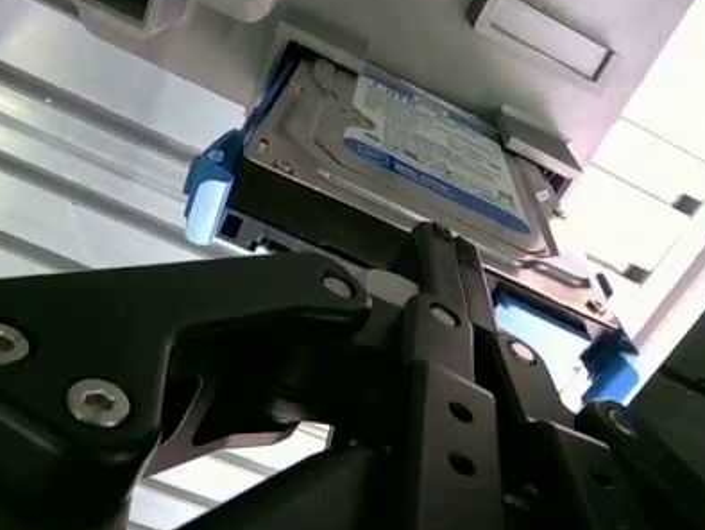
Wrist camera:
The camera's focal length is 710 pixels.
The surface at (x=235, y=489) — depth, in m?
~0.413 meters.
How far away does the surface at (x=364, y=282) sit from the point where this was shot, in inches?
~5.2 inches.
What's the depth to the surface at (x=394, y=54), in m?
~0.292 meters.
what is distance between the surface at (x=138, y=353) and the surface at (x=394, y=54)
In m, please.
~0.233 meters.
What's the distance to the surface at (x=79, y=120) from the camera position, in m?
~0.321 meters.
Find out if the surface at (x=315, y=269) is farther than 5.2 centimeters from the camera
Yep.
